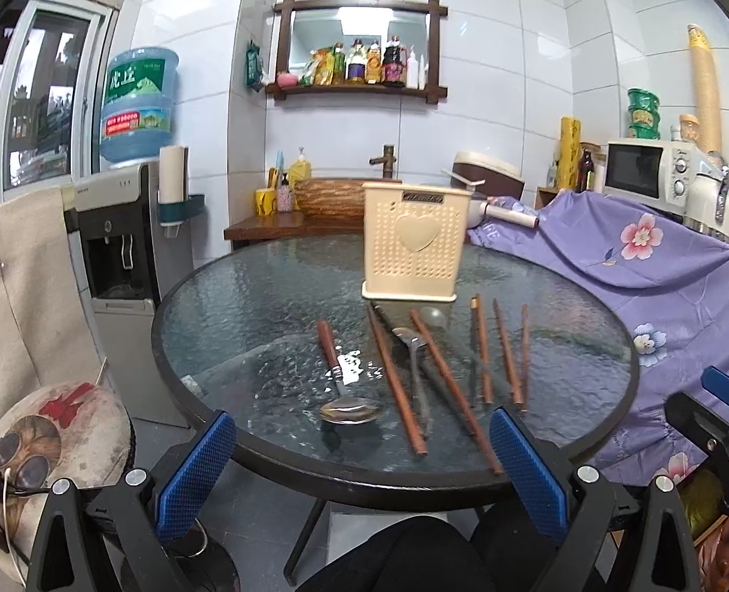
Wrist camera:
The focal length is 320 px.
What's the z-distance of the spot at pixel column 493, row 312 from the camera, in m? about 0.419 m
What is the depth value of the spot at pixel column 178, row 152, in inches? about 28.1 in
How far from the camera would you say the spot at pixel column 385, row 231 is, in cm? about 40.3 cm
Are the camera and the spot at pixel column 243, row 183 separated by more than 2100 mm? no
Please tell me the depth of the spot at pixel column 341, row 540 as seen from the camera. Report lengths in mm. about 679 mm
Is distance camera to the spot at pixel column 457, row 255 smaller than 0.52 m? yes
